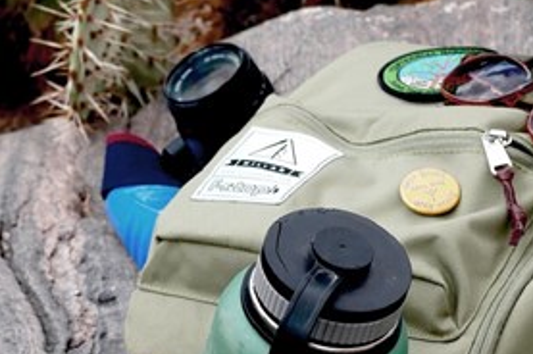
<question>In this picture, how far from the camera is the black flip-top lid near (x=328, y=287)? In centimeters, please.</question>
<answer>87.9</answer>
